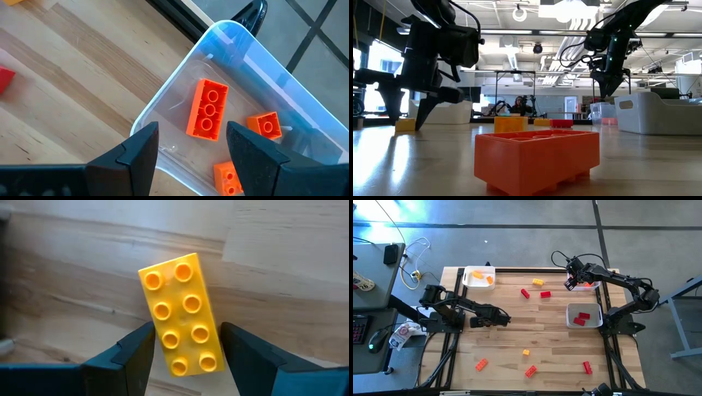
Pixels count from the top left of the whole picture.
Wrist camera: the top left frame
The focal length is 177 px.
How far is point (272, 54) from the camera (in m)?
1.27
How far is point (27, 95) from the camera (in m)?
0.17
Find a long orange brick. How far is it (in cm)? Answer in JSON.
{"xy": [207, 109], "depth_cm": 20.3}
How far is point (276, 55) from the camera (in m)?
1.27
